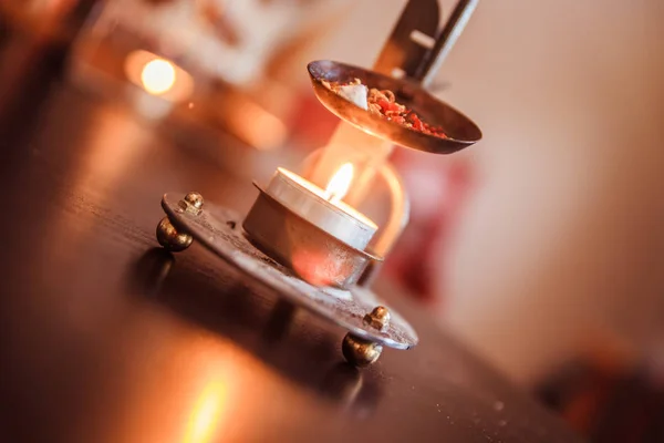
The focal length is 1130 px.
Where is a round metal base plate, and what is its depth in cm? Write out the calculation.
Pixel: (281, 277)
Opposite edges: (162, 202), (412, 346)
Apparent size = √((412 - 162)² + (346 - 202)²) = 289 px
Real size ≈ 8.8 cm
Distance from the camera = focal length × real size / apparent size = 1130 × 8.8 / 289 = 34.4 cm
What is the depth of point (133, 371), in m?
0.270
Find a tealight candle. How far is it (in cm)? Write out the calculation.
Pixel: (324, 205)
Opposite edges: (273, 176), (373, 234)
Apparent size = √((373 - 273)² + (234 - 176)²) = 116 px
Real size ≈ 3.8 cm
Distance from the camera = focal length × real size / apparent size = 1130 × 3.8 / 116 = 37.0 cm
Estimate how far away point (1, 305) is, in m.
0.263
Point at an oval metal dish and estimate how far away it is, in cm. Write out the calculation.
Pixel: (406, 98)
Opposite edges: (309, 73), (475, 142)
Apparent size = √((475 - 309)² + (142 - 73)²) = 180 px
Real size ≈ 6.2 cm
Distance from the camera = focal length × real size / apparent size = 1130 × 6.2 / 180 = 38.9 cm
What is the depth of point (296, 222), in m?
0.364
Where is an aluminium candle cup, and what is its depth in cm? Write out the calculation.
Pixel: (303, 245)
Opposite edges: (249, 213), (359, 277)
Apparent size = √((359 - 249)² + (277 - 213)²) = 127 px
Real size ≈ 4.2 cm
Distance from the camera = focal length × real size / apparent size = 1130 × 4.2 / 127 = 37.4 cm
